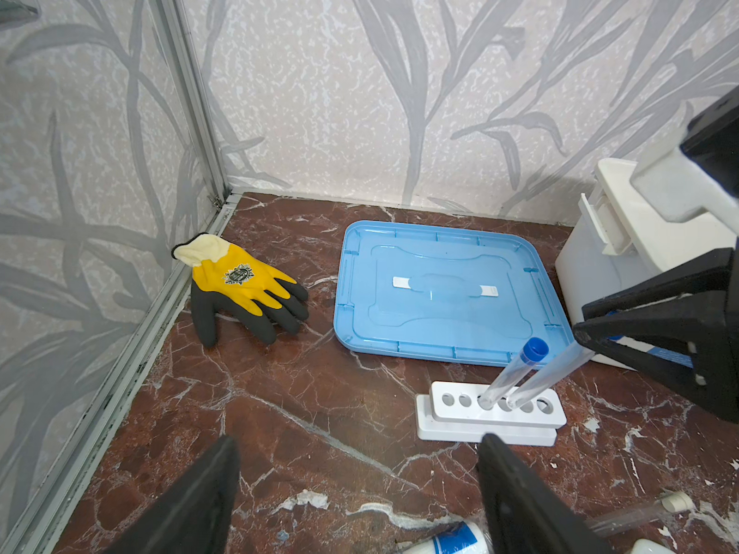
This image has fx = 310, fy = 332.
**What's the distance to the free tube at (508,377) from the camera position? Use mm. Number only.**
288

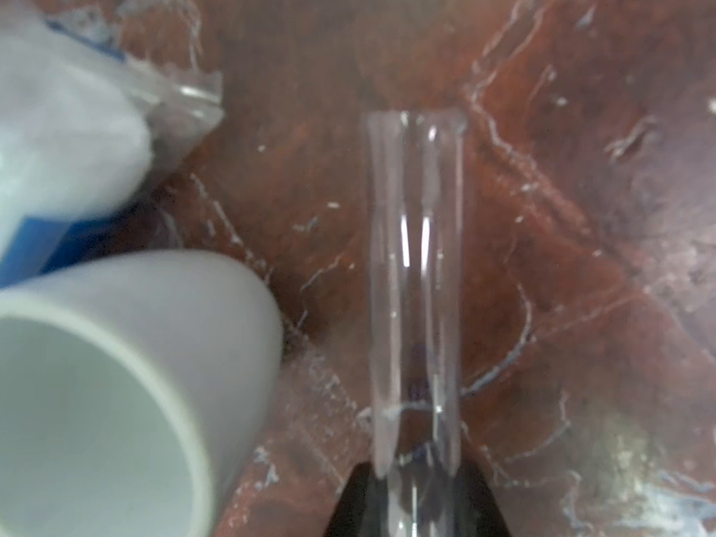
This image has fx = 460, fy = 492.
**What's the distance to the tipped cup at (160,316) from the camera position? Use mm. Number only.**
67

